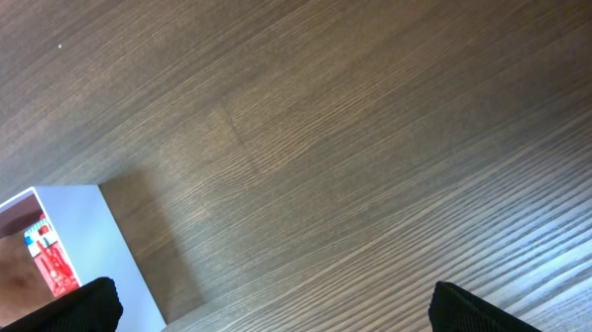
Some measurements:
Q1. How far is the brown plush laterally from where the fingertips are (mm)?
A1. Something like 272 mm left.

Q2. If the end effector travels 220 mm straight along where it's pointed, does it stop short of the brown plush? Return a boolean.
A2. False

